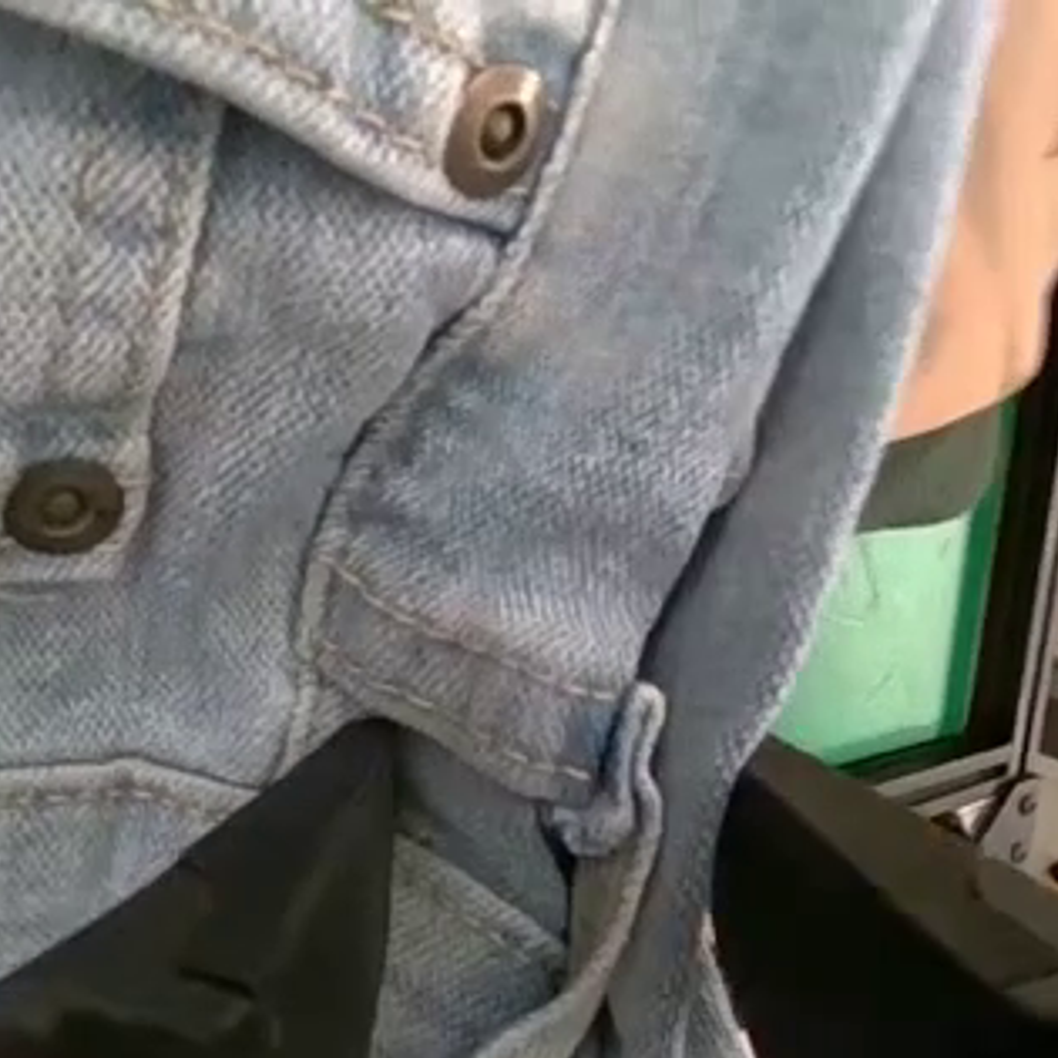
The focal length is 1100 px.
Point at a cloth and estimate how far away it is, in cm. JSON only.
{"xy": [592, 408], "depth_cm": 10.1}
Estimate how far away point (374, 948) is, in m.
0.090
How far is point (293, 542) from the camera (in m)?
0.103
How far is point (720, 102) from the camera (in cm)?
9.8
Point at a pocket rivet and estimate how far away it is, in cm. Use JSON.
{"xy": [495, 129], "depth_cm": 9.8}
